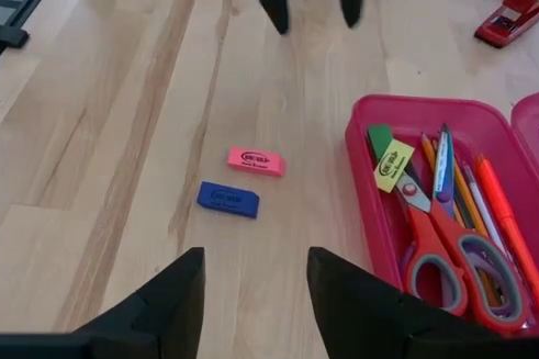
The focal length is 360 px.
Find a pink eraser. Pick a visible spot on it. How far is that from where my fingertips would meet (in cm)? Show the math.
Where the fingertips would meet: at (256, 261), depth: about 10.9 cm
Pink eraser: at (255, 160), depth: about 31.4 cm
Ahead = object depth - fingertip depth = 31.4 - 10.9 = 20.5 cm
Right of the fingertips: about 1.9 cm
Down from the fingertips: about -5.3 cm
Distance = sqrt(ahead^2 + right^2 + down^2) = sqrt(20.5^2 + 1.9^2 + (-5.3)^2) = 21.3 cm
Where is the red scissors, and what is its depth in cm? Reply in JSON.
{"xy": [455, 248], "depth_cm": 25.3}
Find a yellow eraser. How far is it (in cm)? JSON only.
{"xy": [389, 170], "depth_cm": 29.9}
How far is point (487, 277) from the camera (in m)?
0.253
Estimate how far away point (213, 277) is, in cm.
26.1
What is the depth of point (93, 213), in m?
0.283
